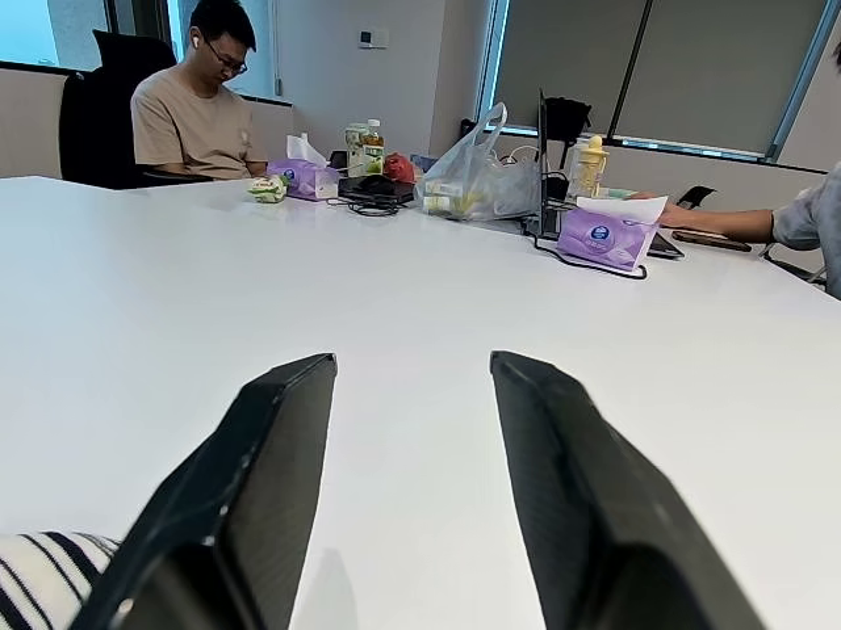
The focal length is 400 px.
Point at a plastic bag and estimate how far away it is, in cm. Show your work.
Location: (468, 187)
Edges: (453, 145), (521, 215)
Size in pixels = √((521 − 453)² + (215 − 145)²) = 98 px
Physical size ≈ 19.4 cm
Distance = focal length × physical size / size in pixels = 400 × 19.4 / 98 = 79.2 cm
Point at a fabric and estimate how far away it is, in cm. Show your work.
Location: (181, 127)
Edges: (132, 110), (253, 133)
Size in pixels = √((253 − 132)² + (133 − 110)²) = 123 px
Physical size ≈ 39.7 cm
Distance = focal length × physical size / size in pixels = 400 × 39.7 / 123 = 129.1 cm
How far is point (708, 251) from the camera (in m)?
0.82
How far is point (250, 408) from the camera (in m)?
0.07
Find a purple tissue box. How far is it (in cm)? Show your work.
Location: (614, 242)
Edges: (600, 263), (611, 216)
Size in pixels = √((611 − 600)² + (263 − 216)²) = 48 px
Physical size ≈ 7.2 cm
Distance = focal length × physical size / size in pixels = 400 × 7.2 / 48 = 60.0 cm
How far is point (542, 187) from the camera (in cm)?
75.0
